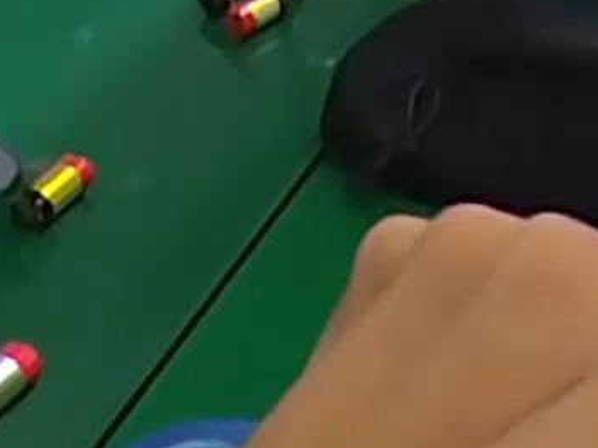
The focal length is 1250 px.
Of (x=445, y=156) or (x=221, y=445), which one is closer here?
(x=221, y=445)

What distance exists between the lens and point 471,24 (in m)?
0.482

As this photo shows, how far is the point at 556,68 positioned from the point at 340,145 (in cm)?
9.4

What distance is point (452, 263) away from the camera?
16.3 centimetres

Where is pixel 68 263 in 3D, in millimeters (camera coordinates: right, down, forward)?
(-98, 17, 530)

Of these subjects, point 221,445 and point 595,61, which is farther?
point 595,61

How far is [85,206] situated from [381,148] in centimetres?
12.5

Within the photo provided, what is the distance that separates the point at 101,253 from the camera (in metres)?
0.530

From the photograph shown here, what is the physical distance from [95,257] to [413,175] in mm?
140

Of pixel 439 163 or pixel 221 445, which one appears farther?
pixel 439 163

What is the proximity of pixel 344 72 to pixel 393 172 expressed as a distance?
0.049m

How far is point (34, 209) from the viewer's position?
487 millimetres

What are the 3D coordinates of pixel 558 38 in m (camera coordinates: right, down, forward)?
(0.101, -0.072, 0.484)

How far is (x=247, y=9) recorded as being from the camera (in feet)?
2.064

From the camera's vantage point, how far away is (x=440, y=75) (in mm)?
488

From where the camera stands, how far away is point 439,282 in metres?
0.163

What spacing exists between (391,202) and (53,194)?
0.452 ft

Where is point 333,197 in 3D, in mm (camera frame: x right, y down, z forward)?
(14, -11, 508)

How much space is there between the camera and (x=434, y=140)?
0.498 meters

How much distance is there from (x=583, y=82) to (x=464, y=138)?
0.052 metres

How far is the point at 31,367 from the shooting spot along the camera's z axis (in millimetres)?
417
